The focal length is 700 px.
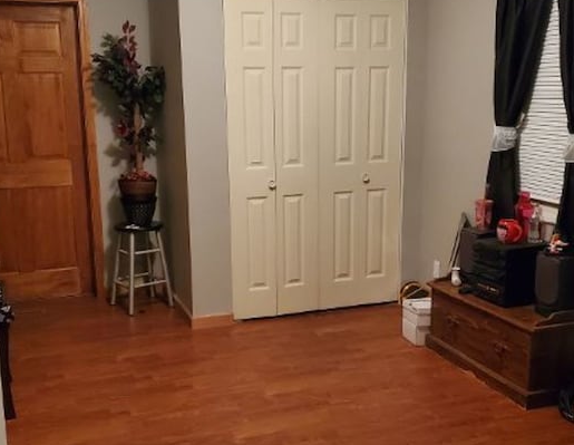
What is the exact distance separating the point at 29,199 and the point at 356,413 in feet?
9.28

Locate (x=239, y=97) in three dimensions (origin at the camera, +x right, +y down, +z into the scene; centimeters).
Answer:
(-28, -74, 416)

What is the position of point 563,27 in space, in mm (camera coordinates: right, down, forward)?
(1287, -908, 3322)

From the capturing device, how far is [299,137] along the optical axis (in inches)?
171

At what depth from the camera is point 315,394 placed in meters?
3.36

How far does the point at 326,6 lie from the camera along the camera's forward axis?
13.9 feet

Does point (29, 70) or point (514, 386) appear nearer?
point (514, 386)

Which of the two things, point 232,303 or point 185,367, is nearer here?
point 185,367

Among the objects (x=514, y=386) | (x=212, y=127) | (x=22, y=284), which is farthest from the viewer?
(x=22, y=284)

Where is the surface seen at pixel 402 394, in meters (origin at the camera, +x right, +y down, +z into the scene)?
(0.56, 0.83, 3.36)

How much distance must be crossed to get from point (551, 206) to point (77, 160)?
121 inches

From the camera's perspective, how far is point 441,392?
339 cm

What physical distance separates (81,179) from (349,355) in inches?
90.2

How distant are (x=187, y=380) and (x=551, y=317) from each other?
5.82ft

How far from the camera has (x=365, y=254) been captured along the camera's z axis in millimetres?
4648

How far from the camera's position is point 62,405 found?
3241 mm

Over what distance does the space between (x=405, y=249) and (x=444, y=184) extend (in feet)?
1.80

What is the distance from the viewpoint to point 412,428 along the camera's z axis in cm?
301

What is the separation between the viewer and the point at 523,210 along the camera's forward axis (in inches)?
144

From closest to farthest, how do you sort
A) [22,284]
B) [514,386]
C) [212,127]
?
[514,386], [212,127], [22,284]

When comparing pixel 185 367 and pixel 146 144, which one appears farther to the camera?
pixel 146 144

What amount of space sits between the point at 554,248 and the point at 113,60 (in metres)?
2.91

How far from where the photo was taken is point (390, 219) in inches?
184
